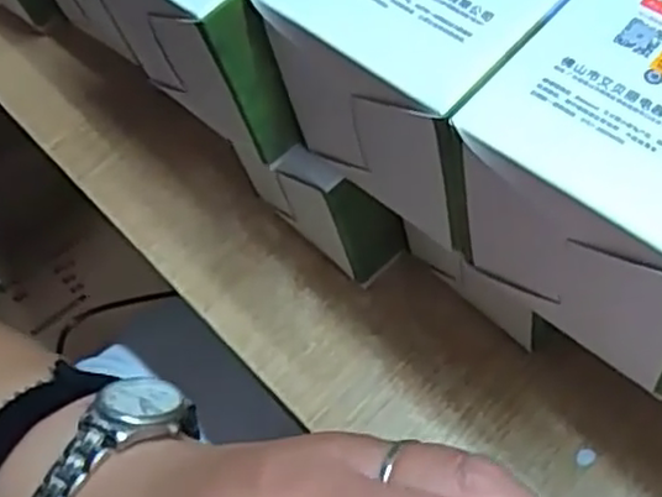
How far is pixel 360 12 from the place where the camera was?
0.660ft

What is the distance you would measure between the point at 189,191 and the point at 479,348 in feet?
0.479

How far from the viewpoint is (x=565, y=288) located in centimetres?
20.4

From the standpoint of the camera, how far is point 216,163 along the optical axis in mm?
365

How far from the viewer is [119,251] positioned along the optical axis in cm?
86.8

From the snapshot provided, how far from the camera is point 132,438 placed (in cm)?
26.7

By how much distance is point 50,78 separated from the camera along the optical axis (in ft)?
1.361

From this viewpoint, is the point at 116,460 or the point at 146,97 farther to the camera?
the point at 146,97

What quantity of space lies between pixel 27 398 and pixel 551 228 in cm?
19.9

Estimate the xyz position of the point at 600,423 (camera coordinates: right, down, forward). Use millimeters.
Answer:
(95, 61, 280)

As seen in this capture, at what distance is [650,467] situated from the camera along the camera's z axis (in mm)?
269

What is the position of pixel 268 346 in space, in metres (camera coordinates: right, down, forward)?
(-0.023, 0.037, 0.322)

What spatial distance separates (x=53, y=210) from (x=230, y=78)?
2.216 ft

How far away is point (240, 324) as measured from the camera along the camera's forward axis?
32.8cm

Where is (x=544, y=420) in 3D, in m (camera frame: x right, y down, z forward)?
(0.076, 0.061, 0.284)

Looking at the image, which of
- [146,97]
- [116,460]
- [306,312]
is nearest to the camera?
[116,460]

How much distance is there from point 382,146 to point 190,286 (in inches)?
5.67

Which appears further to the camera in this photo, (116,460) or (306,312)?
(306,312)

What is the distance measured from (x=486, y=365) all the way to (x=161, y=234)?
149mm

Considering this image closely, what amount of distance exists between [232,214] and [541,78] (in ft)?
0.645

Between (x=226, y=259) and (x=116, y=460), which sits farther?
(x=226, y=259)

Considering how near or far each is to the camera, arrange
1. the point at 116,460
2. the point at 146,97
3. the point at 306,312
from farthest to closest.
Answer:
the point at 146,97, the point at 306,312, the point at 116,460

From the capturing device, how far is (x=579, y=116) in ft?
0.568
